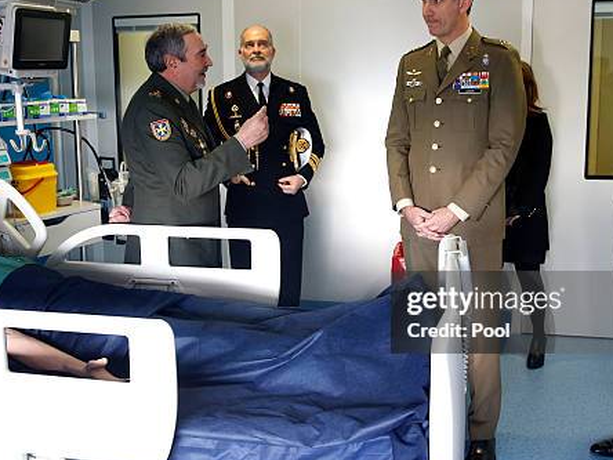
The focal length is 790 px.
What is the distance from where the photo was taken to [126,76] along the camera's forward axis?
15.8 ft

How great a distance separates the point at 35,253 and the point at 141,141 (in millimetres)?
557

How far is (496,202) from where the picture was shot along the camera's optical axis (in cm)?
265

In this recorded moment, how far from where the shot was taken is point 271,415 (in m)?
1.79

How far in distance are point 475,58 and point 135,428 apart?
162 centimetres

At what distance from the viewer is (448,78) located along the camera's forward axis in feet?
8.65

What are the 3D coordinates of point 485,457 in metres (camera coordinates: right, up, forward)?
(0.60, -0.76, 2.63)

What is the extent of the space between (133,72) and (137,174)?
2.09m

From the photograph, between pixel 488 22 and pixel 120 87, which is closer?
pixel 488 22

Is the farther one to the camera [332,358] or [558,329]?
[558,329]

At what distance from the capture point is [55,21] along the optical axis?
144 inches

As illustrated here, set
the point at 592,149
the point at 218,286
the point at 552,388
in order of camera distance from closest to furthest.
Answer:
1. the point at 218,286
2. the point at 552,388
3. the point at 592,149

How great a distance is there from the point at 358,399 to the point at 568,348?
7.92 feet

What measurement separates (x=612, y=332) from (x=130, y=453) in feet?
10.1

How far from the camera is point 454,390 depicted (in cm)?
171

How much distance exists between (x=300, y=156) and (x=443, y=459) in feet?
7.28

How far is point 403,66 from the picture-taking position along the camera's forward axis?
2.80 m

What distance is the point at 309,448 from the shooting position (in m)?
1.70

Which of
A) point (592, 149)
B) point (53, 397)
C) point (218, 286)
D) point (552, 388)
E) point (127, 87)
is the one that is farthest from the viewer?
point (127, 87)

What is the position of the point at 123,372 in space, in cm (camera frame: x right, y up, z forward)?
(-49, -38, 211)

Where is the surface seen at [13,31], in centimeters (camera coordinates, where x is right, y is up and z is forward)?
(-129, 87, 346)

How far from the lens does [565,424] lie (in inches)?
118
